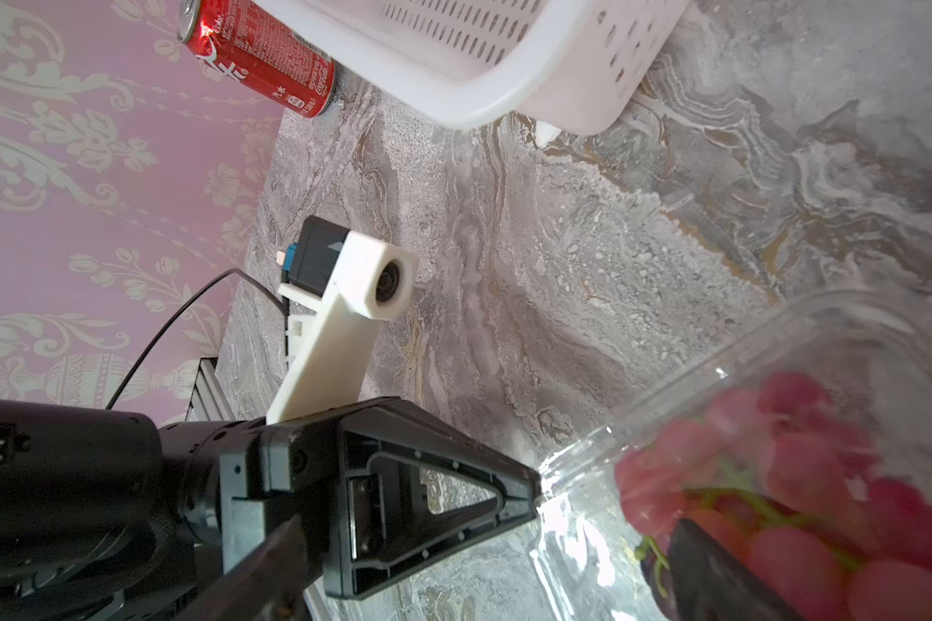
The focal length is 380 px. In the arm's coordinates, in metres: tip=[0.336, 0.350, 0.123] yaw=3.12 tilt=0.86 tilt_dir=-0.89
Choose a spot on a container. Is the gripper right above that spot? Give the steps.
Container: at (906, 417)
Where the gripper would land: (620, 472)
Error right in the picture ≈ 0.096 m
Error up in the picture ≈ 0.028 m
Picture right, in the arm's axes = (cos(yaw), sin(yaw)) = (cos(3.12), sin(3.12)) = (-1.000, 0.022)
Picture up, in the arm's axes = (-sin(yaw), cos(yaw)) = (-0.022, -1.000)
Move = error right * picture right + error up * picture up = 0.096 * (-1.000, 0.022) + 0.028 * (-0.022, -1.000) = (-0.097, -0.026) m
Target = tip + move = (0.336, 0.350) + (-0.097, -0.026) = (0.239, 0.324) m
Length of the move = sqrt((-0.097)^2 + (-0.026)^2) = 0.100 m
Lined up (within 0.02 m)? 0.100 >= 0.02, so no
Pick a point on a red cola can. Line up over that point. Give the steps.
Red cola can: at (229, 31)
Where the gripper would land: (620, 472)
Error right in the picture ≈ -0.256 m
Error up in the picture ≈ 0.298 m
Picture right, in the arm's axes = (cos(yaw), sin(yaw)) = (cos(3.12), sin(3.12)) = (-1.000, 0.022)
Picture up, in the arm's axes = (-sin(yaw), cos(yaw)) = (-0.022, -1.000)
Move = error right * picture right + error up * picture up = -0.256 * (-1.000, 0.022) + 0.298 * (-0.022, -1.000) = (0.249, -0.304) m
Target = tip + move = (0.336, 0.350) + (0.249, -0.304) = (0.585, 0.046) m
Length of the move = sqrt(0.249^2 + (-0.304)^2) = 0.393 m
Lined up already (within 0.02 m)? 0.393 >= 0.02, so no
